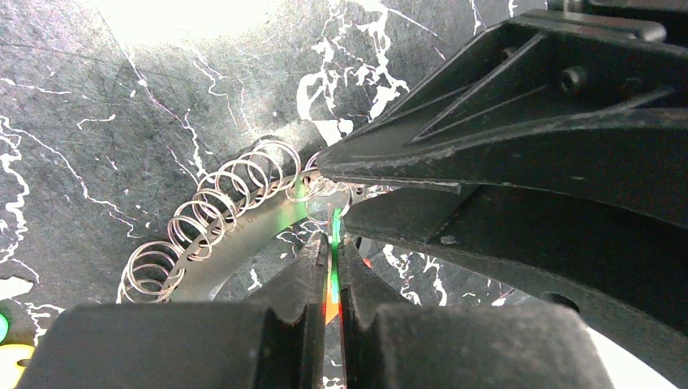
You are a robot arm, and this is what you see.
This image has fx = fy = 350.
**Question:** How distant is the surface at (81, 253) from the surface at (109, 62)? [centimeters] Tell me briefly.
**Answer:** Close to 7.8 cm.

**Question:** am i right that the coil located at (211, 220) is further from camera than the surface at (165, 20)
Answer yes or no.
**Answer:** yes

**Question:** The surface at (333, 139) from the coil located at (211, 220), distance? [centimeters] Tell me briefly.
**Answer:** approx 6.9 cm

**Question:** Which of the surface at (109, 62) and the surface at (333, 139) is at the greater distance from the camera? Tell me briefly.
**Answer:** the surface at (333, 139)

**Question:** Along the optical axis, what's the offset from the surface at (489, 100) to the surface at (109, 235)? [centimeters] Answer in a sentence.
**Answer:** That's about 4.3 cm.

**Question:** Say how far the surface at (250, 180) is from the surface at (109, 235). [centimeters] Answer in a sentence.
**Answer:** It comes to 6.3 cm.

**Question:** The surface at (489, 100) to the surface at (165, 20), how far? [centimeters] Answer in a sentence.
**Answer:** It comes to 11.7 cm.

**Question:** Check whether the distance from the camera to the surface at (250, 180) exceeds 7.3 cm. Answer yes or no.
**Answer:** yes

